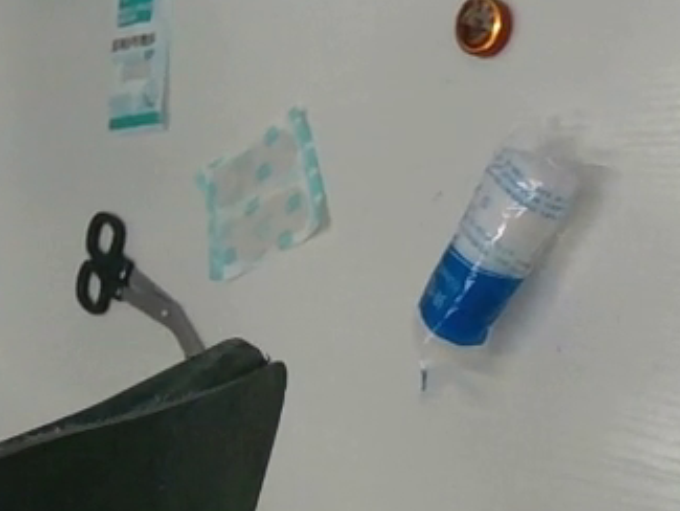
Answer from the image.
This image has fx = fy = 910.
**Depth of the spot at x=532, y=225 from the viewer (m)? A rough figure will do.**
Approx. 0.33m

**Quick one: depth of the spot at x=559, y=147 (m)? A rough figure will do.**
Approx. 0.35m

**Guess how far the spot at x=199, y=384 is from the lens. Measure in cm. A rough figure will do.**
Approx. 13cm

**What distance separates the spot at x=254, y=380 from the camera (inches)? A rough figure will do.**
Approx. 6in

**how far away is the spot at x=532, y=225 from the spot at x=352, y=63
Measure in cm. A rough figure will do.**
Approx. 15cm

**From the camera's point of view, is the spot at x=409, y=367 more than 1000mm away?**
No

